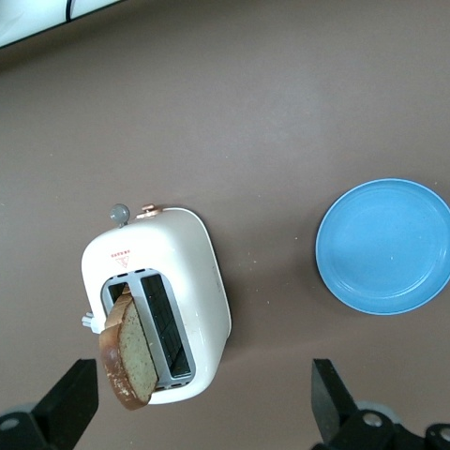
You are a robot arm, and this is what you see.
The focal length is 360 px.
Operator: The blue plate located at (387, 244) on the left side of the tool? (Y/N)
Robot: N
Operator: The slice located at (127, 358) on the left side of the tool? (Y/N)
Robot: Y
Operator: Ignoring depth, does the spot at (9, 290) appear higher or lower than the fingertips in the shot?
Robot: higher
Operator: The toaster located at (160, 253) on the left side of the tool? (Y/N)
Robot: Y
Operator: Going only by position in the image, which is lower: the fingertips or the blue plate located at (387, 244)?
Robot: the fingertips
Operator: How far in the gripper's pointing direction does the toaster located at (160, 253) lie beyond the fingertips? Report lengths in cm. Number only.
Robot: 24.9
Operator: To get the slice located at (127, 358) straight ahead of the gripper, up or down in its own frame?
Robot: down
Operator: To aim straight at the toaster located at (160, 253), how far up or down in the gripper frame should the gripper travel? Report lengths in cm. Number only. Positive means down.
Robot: -1.3
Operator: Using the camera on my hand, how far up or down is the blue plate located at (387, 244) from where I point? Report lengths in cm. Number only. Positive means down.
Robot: -0.8
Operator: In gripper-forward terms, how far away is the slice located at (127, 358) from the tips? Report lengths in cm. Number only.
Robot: 20.0
